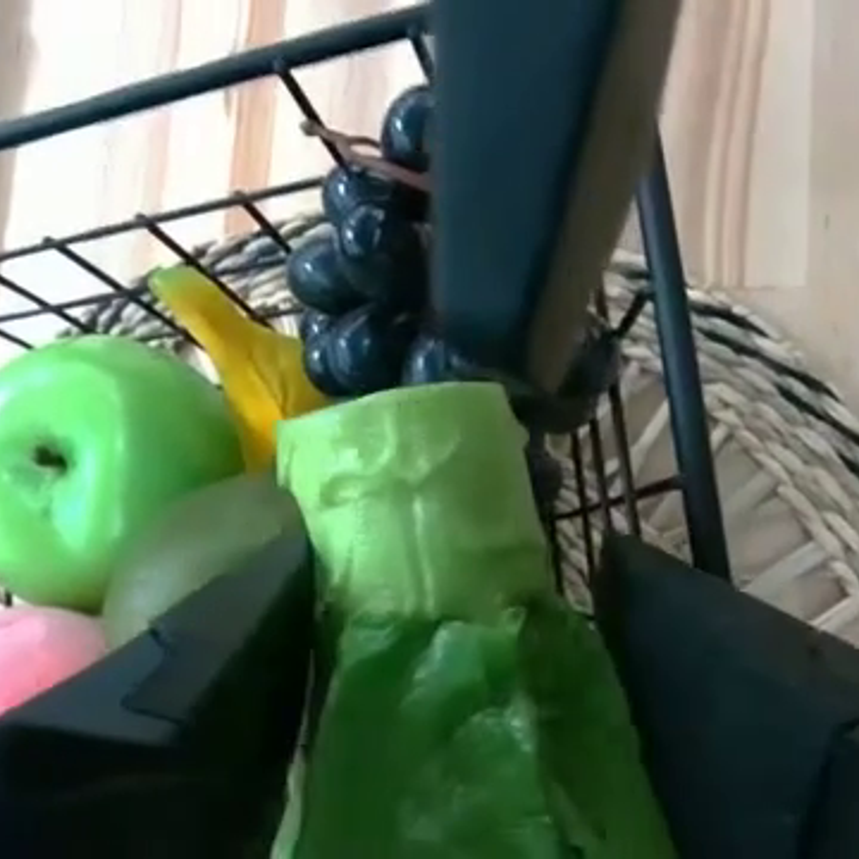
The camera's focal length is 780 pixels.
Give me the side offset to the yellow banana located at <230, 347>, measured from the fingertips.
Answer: Left by 5.4 cm.
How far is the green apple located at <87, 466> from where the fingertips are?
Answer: 12.5 cm.
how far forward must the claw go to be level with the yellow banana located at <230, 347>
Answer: 9.6 cm.
